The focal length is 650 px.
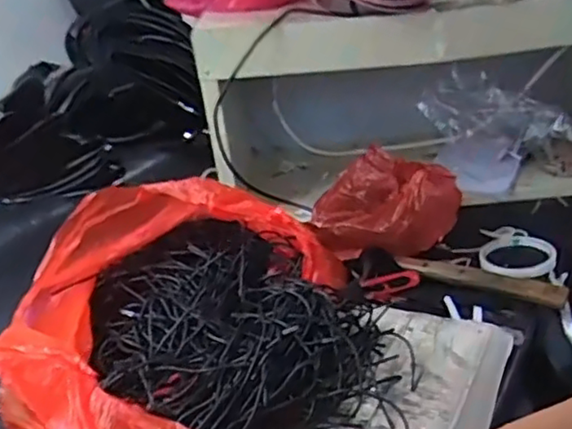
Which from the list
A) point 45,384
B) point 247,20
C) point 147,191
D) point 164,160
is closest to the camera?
point 45,384

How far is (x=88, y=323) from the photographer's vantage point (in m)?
0.620

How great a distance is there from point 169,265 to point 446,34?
16.71 inches

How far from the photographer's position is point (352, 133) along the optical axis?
112.6 centimetres

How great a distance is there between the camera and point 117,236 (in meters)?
0.716

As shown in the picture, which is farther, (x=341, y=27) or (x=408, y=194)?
(x=341, y=27)

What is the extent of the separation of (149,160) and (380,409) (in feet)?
2.113

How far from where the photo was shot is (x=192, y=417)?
0.492m

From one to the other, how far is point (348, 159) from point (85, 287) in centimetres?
54.6

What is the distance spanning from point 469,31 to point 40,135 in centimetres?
62.9

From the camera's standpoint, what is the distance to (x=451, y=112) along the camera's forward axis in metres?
0.915

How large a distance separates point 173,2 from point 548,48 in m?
0.511

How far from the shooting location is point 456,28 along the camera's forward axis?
781mm

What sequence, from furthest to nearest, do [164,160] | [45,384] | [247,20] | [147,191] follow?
[164,160] > [247,20] > [147,191] > [45,384]

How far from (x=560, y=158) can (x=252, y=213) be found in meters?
0.511

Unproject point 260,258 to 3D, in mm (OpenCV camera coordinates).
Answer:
(-27, 47, 696)

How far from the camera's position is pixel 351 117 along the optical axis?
1079mm

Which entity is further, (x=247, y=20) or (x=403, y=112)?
(x=403, y=112)

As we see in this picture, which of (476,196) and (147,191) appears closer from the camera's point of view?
(147,191)

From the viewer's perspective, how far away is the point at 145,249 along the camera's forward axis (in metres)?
0.727

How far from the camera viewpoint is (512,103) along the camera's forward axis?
36.70 inches

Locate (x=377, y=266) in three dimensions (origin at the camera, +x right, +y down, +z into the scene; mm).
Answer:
(109, 61, 764)

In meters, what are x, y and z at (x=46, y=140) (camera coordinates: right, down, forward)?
(-0.356, -0.109, 1.004)
